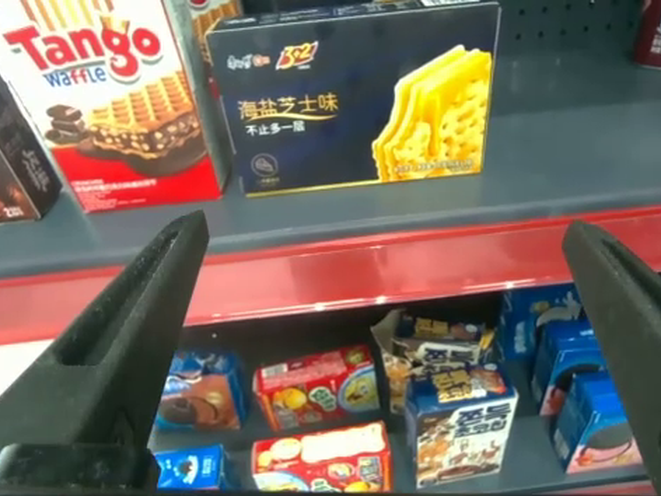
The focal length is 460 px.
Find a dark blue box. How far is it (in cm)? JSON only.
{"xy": [356, 97], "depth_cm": 26.6}
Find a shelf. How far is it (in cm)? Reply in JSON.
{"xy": [573, 167], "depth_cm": 29.6}
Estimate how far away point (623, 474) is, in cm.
53.6
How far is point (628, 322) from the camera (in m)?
0.094
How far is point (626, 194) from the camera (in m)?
0.270
